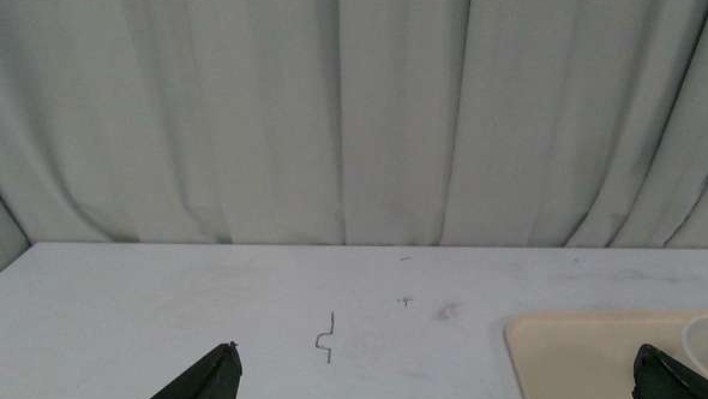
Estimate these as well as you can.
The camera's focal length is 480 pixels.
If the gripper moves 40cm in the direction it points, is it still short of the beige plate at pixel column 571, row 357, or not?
no
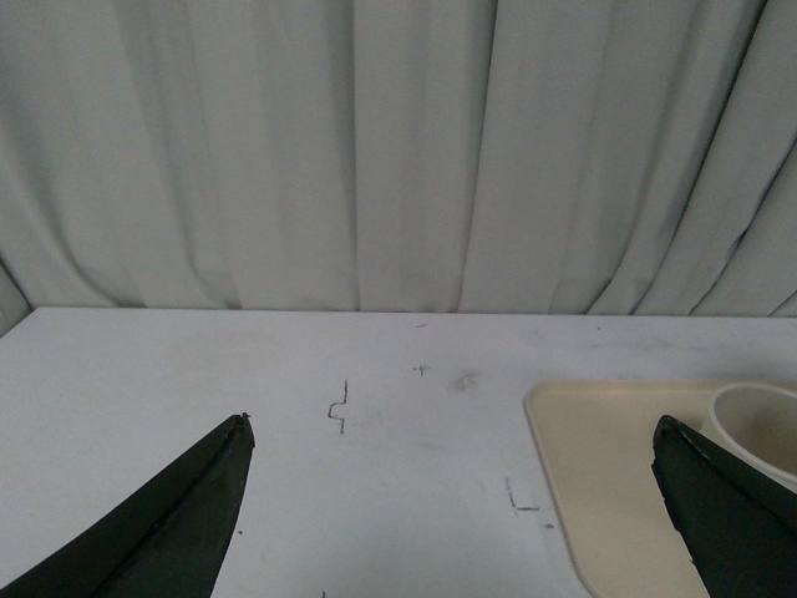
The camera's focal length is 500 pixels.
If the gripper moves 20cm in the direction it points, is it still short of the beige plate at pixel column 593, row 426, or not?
yes
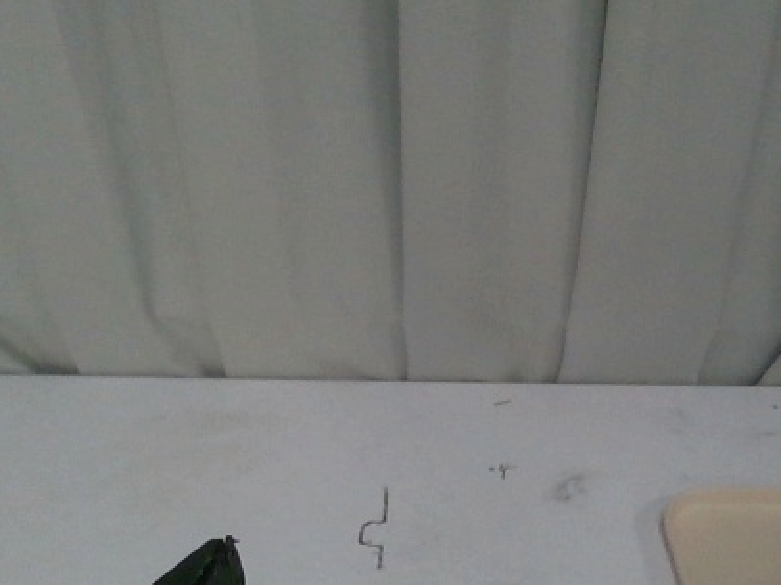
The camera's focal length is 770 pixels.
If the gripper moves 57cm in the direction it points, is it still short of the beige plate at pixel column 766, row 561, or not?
no
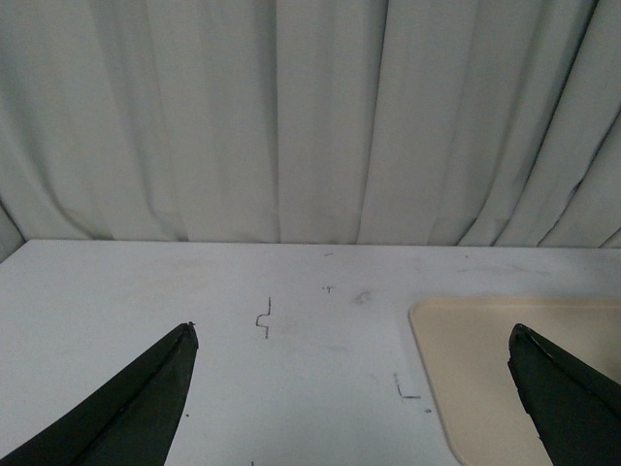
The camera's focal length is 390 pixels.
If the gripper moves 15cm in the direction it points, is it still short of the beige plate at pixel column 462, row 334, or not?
yes
